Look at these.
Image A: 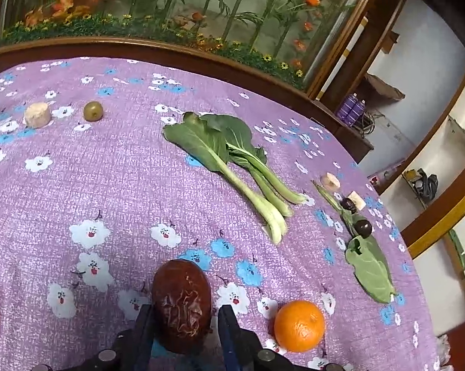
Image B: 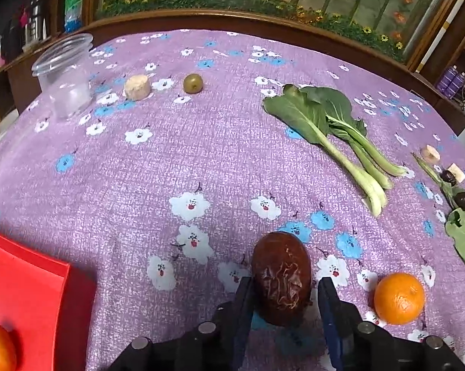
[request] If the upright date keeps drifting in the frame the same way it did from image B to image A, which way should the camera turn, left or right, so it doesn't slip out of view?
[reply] Left
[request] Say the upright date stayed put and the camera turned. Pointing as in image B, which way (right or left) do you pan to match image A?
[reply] Right
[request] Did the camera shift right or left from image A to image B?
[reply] Left
